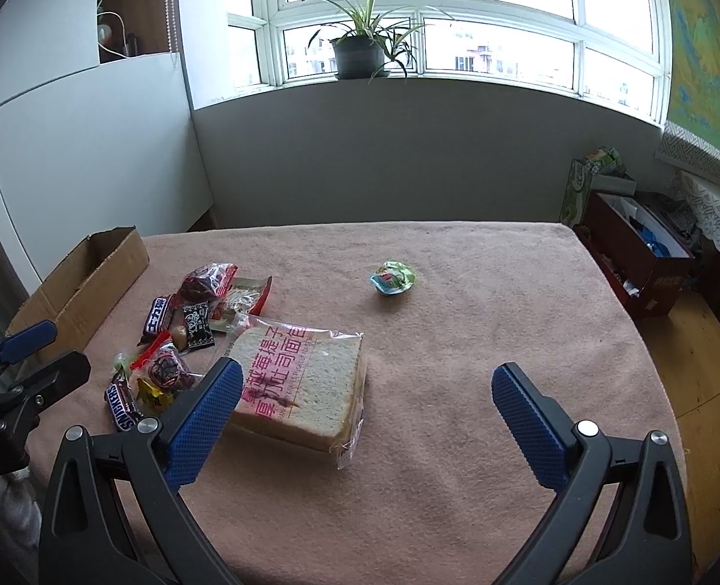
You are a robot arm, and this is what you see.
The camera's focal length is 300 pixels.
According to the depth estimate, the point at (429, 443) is 18.0 centimetres from the camera.
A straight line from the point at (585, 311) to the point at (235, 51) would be 142.6 centimetres long.
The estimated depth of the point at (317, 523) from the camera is 14.5 centimetres.
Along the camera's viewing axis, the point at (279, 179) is 79.6 centimetres out.
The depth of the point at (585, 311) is 24.5 centimetres.
